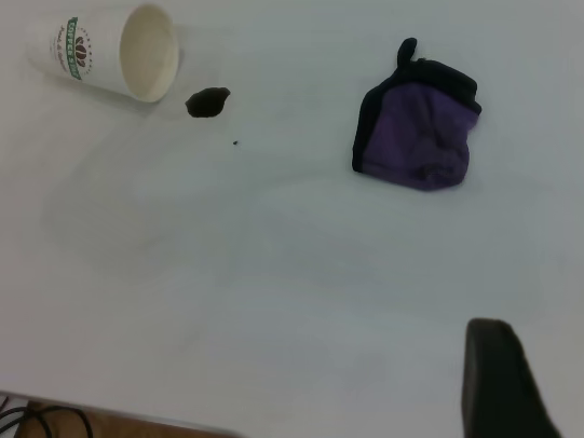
Of the two objects, the rag near (419,131) and the stain near (207,101), the one with the shorter real length is the stain.
With the rag near (419,131) as the reference, the stain near (207,101) lies to the left in the picture.
Vertical direction in the photo, the cup near (109,50) to the rag near (419,131): down.
Left/right direction to push the cup near (109,50) to the rag near (419,131): right.
